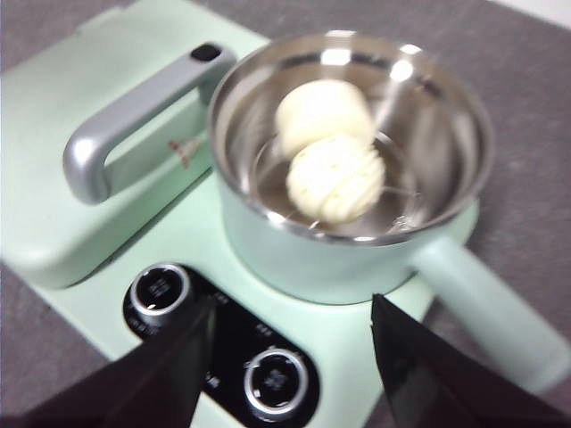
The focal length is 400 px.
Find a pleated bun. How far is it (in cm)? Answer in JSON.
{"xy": [336, 176], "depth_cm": 22.3}
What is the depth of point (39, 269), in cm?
22.9
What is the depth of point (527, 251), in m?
0.35
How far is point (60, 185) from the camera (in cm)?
25.0
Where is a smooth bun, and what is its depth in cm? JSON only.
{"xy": [321, 111], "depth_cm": 24.8}
